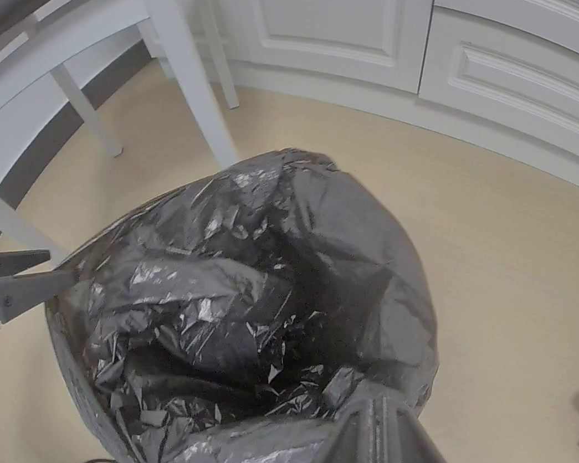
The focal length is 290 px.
<question>Say the depth of the point at (152,63).</question>
<answer>About 1.009 m</answer>
<question>How much is the distance from the point at (424,130) to the point at (240,127)?</question>
<answer>About 0.413 m</answer>
<question>What is the distance between the camera and the point at (562,434)?</question>
<answer>About 0.221 m</answer>
<question>distance camera the point at (495,381)</question>
<answer>About 0.294 m</answer>
